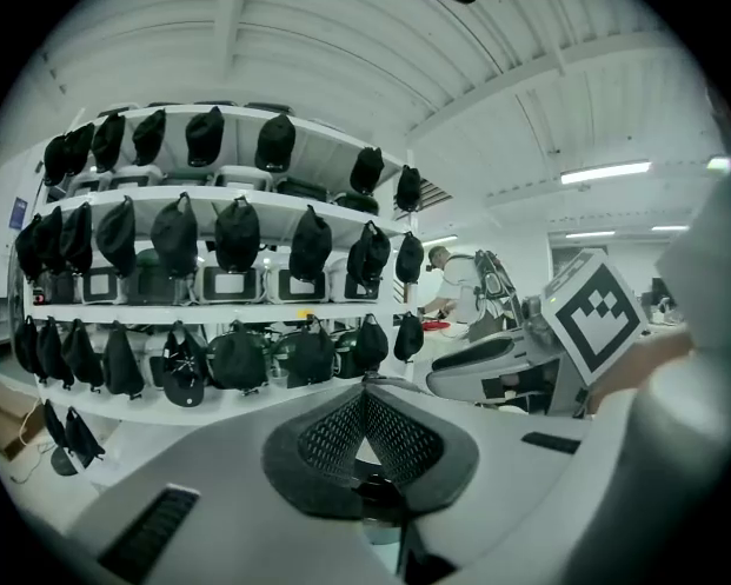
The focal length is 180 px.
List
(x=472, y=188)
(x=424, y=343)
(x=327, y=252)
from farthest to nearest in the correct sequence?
1. (x=472, y=188)
2. (x=424, y=343)
3. (x=327, y=252)

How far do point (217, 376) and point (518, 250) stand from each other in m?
4.81

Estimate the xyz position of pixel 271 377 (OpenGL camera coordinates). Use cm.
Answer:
(-38.1, -34.4, -62.9)

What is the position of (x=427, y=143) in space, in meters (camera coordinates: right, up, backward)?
(0.747, 1.783, -1.706)

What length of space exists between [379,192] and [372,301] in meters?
0.79

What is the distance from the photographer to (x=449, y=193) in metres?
2.39

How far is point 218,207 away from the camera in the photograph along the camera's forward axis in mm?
529

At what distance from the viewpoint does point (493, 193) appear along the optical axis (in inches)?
100.90

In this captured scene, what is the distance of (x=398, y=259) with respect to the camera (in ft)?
2.85

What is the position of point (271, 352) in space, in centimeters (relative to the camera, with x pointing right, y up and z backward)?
(-44.7, -28.5, -76.1)

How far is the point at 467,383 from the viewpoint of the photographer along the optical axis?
0.427ft

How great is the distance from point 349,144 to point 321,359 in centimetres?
99.3

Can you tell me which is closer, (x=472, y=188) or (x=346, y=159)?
(x=346, y=159)

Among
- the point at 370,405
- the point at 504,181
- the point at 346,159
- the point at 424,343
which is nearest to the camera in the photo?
the point at 370,405

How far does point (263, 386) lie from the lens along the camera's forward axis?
712 mm

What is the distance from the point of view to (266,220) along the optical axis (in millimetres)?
736

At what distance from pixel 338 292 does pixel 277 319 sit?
0.41m

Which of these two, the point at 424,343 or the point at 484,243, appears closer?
the point at 424,343

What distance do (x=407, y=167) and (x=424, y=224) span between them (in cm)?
392.3

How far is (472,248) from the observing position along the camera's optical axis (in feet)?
12.96

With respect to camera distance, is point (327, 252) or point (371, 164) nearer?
point (327, 252)

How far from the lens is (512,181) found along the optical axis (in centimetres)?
211.3

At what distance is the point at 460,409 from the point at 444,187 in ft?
9.63
